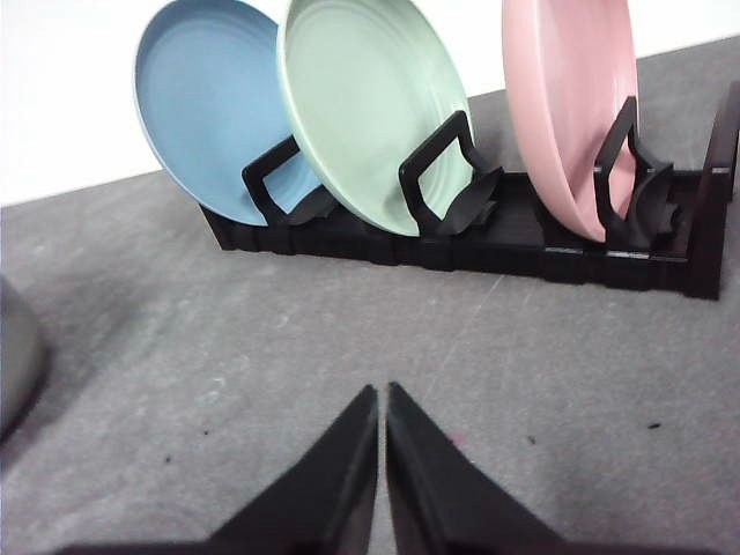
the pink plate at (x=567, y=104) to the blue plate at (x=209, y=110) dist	295mm
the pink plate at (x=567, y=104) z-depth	330mm
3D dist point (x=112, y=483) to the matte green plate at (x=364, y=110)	291mm
